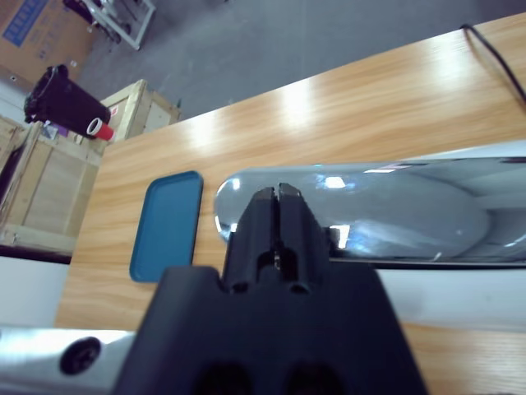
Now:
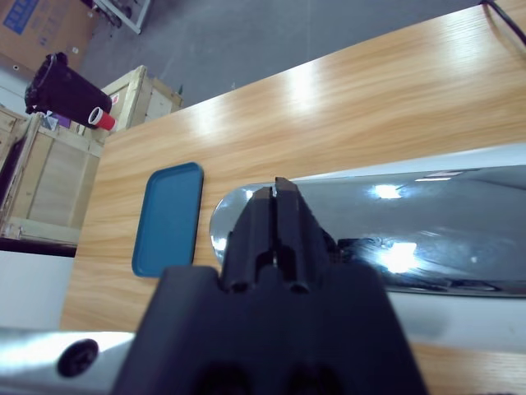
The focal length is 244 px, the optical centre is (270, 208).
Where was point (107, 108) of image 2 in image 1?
[106, 119]
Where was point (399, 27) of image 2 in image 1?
[387, 49]
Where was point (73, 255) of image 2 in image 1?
[68, 262]
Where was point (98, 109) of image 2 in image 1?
[97, 119]
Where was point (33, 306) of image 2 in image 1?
[25, 313]
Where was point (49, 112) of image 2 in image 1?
[48, 121]
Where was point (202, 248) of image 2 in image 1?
[201, 254]
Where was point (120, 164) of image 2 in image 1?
[119, 173]
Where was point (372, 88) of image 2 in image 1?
[363, 103]
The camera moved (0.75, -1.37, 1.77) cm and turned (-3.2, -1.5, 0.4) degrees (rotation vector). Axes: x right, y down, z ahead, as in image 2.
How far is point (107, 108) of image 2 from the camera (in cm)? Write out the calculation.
In image 1: (106, 119)
Lens distortion: small
With the camera's turn undone = (106, 119) rotated by (3.2, 1.5, -0.4) degrees = (111, 106)
Disparity in x = 111 - 107 = 4 px, too small to triangulate
Depth by eye ≈ 116.1 cm
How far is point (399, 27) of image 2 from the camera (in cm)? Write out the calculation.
In image 1: (387, 49)
Lens distortion: small
With the camera's turn undone = (387, 49) rotated by (3.2, 1.5, -0.4) degrees = (399, 26)
Disparity in y = 26 - 27 = -1 px, too small to triangulate
Depth by eye ≈ 120.7 cm
